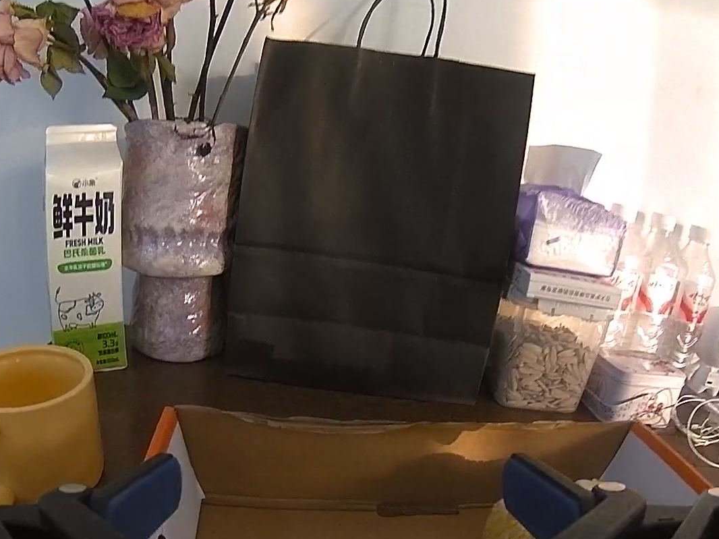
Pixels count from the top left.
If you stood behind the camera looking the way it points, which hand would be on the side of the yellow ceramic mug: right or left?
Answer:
Left.
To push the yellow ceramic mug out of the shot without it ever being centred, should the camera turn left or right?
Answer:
Right.
